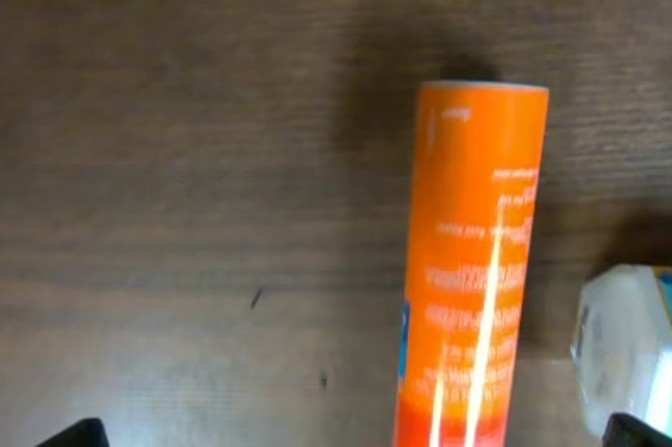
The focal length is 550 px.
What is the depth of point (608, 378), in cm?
11.7
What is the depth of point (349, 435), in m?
0.166
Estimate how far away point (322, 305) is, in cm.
15.6
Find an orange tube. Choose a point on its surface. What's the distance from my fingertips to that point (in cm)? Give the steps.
Where the fingertips would meet: at (356, 446), depth ≈ 9.5 cm
Orange tube: at (481, 117), depth ≈ 11.1 cm
Forward = object depth − fingertip depth = 11.1 − 9.5 = 1.6 cm
Right of the fingertips ≈ 2.5 cm
Down from the fingertips ≈ -6.1 cm
Straight-line distance = √(forward² + right² + down²) = √(1.6² + 2.5² + (-6.1)²) = 6.8 cm
